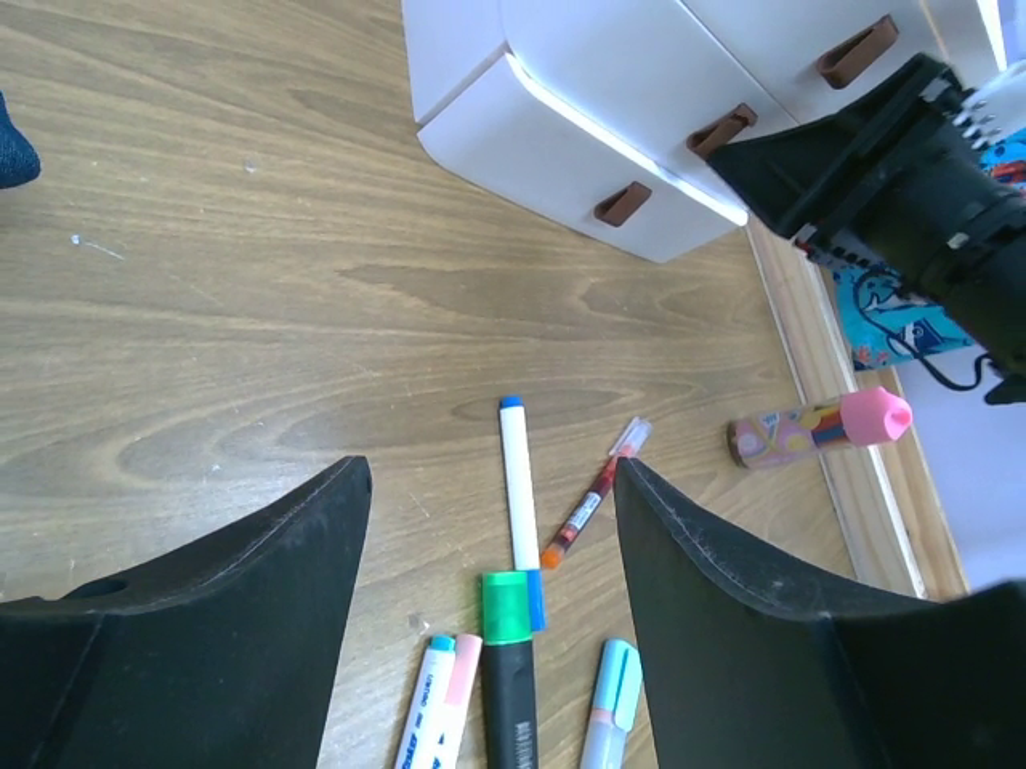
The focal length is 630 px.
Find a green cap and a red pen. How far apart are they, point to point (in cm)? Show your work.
Green cap: pixel (504, 588), depth ≈ 29.7 cm
Red pen: pixel (635, 433), depth ≈ 42.6 cm
Difference across the image ≈ 10.8 cm
Depth difference = 42.6 - 29.7 = 12.9 cm
Total distance = sqrt(difference across the image^2 + depth difference^2) = sqrt(10.8^2 + 12.9^2) = 16.8 cm
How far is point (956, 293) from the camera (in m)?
0.289
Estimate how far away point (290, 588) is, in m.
0.099
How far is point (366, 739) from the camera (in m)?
0.246
